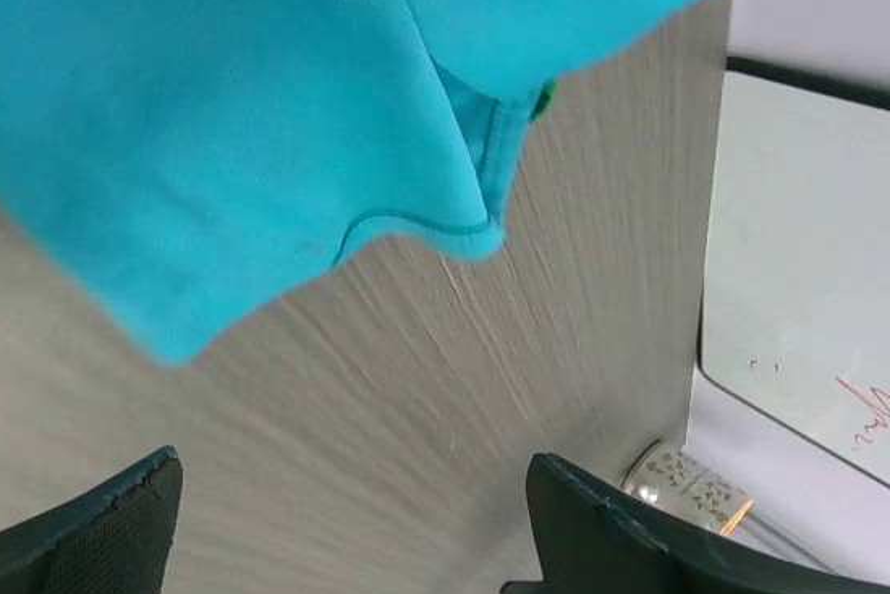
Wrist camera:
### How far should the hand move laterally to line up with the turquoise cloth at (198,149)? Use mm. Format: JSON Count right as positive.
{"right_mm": -42}

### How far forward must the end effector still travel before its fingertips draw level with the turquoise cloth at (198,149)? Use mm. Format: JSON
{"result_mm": 73}

